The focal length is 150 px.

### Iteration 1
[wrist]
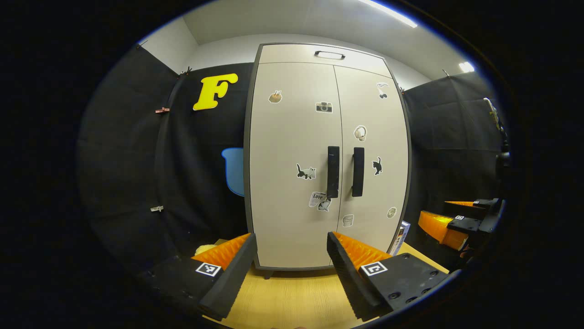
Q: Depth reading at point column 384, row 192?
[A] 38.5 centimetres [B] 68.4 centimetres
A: [A] 38.5 centimetres
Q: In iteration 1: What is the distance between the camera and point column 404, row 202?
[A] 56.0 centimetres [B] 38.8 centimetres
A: [B] 38.8 centimetres

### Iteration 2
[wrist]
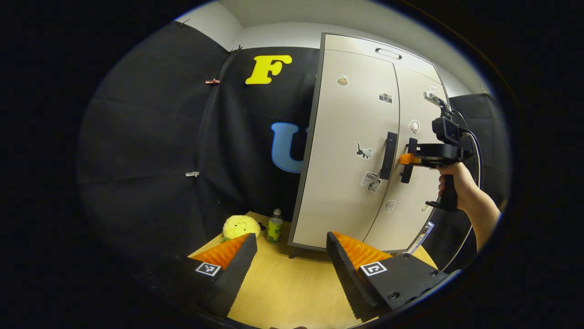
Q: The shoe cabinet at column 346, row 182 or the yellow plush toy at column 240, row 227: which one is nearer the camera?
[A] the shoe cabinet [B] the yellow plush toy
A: [A] the shoe cabinet
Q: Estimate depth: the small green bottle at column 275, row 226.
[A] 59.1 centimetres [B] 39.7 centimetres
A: [A] 59.1 centimetres
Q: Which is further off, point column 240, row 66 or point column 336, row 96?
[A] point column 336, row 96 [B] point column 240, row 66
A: [B] point column 240, row 66
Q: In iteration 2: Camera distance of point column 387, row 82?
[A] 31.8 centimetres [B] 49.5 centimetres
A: [A] 31.8 centimetres
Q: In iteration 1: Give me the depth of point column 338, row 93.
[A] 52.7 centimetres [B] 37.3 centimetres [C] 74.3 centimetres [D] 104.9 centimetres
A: [B] 37.3 centimetres
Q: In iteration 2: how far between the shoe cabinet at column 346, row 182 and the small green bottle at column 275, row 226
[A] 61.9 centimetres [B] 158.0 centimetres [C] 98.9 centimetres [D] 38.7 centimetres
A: [D] 38.7 centimetres
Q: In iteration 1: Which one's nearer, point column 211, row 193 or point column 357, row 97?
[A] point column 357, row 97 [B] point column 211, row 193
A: [A] point column 357, row 97
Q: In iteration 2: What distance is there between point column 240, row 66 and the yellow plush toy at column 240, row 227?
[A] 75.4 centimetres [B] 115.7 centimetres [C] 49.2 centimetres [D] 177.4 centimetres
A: [B] 115.7 centimetres
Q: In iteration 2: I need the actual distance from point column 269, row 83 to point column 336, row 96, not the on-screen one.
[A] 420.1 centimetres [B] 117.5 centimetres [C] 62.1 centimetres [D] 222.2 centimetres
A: [C] 62.1 centimetres
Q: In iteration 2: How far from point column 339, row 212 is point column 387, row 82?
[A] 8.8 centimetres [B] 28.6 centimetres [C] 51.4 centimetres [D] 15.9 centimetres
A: [C] 51.4 centimetres
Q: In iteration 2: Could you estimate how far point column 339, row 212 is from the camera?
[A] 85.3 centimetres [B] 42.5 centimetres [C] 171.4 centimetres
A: [B] 42.5 centimetres
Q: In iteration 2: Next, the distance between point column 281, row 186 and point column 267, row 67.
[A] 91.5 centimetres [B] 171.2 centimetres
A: [A] 91.5 centimetres
